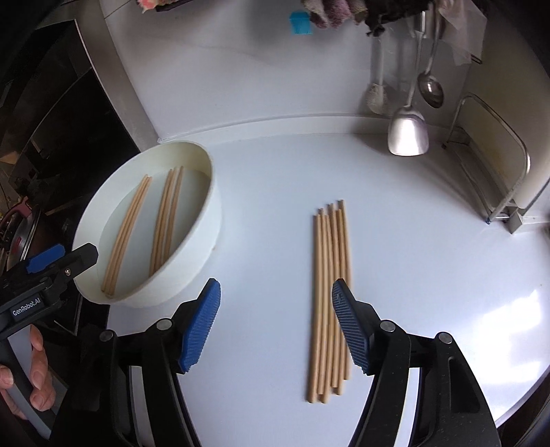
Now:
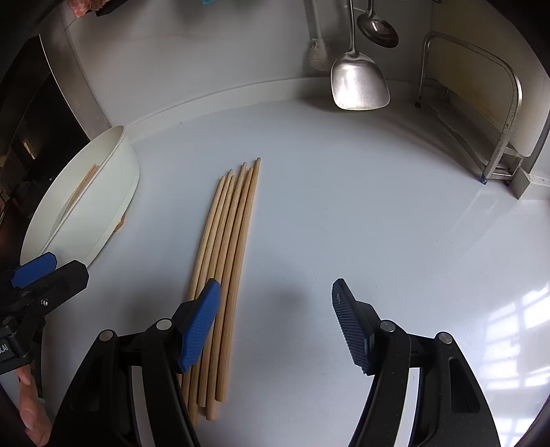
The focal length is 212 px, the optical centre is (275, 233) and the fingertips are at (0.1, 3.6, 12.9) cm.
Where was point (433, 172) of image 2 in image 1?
[454, 216]
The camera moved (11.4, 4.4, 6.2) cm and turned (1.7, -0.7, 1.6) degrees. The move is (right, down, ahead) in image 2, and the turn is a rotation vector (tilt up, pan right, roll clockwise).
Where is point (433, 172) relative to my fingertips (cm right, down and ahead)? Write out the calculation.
In image 1: (454, 216)
Lens distortion: too large to triangulate
Depth ~ 18.7 cm
Right of the camera ~ 18.2 cm
Down from the camera ~ -7.0 cm
Offset = (right, down, depth) - fingertips = (18.2, -7.0, 18.7) - (0.1, 3.6, 12.9) = (18.1, -10.6, 5.8) cm
Is that point where the fingertips would close? no
